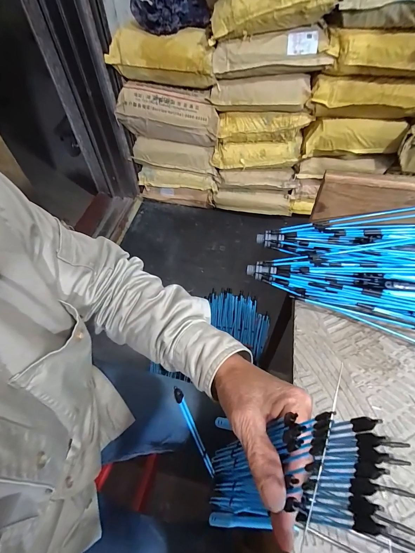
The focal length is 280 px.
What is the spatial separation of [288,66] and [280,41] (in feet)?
0.26

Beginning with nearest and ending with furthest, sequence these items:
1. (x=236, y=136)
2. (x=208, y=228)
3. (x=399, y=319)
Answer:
(x=399, y=319), (x=236, y=136), (x=208, y=228)

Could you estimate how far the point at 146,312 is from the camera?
30.3 centimetres

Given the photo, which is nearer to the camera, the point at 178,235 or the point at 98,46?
the point at 98,46

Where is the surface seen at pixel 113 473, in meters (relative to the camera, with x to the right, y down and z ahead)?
(-0.281, 0.587, 0.829)

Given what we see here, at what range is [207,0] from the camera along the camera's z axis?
1.07 metres

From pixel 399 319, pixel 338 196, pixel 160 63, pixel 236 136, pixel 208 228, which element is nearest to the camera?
pixel 399 319

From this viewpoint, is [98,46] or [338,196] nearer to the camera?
[338,196]

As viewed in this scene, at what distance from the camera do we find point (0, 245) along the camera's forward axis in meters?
0.19

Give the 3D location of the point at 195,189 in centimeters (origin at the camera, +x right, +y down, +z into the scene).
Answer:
(-6.4, -45.6, 145.9)

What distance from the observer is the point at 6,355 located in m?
0.20

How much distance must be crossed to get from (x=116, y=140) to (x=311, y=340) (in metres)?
1.35

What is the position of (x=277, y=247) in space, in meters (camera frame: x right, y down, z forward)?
(0.098, -0.040, 0.389)

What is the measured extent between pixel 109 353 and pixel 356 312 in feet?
1.45

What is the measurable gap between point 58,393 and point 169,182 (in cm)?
133.3

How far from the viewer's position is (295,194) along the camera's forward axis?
1.37m

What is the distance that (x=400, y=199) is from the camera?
36.0cm

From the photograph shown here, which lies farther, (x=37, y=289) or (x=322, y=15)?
(x=322, y=15)

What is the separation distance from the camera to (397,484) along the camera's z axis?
0.825ft

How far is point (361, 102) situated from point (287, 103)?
274 mm

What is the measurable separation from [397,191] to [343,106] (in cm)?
96.0

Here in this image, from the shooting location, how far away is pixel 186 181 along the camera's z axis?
1428 mm

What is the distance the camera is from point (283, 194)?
54.54 inches
